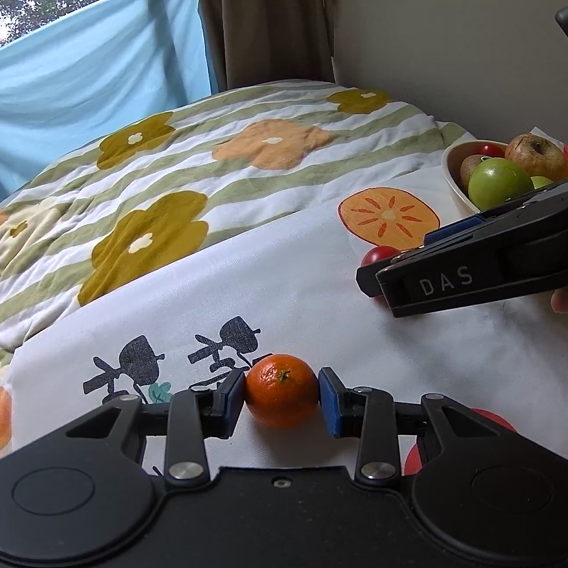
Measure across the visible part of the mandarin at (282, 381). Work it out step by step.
Actual size ~ 3.4 cm
Edges: (282, 354), (282, 428)
Size in pixels = 428 - 354 = 74 px
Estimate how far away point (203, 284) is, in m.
0.226
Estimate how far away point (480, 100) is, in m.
0.712
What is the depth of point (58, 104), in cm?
89.6
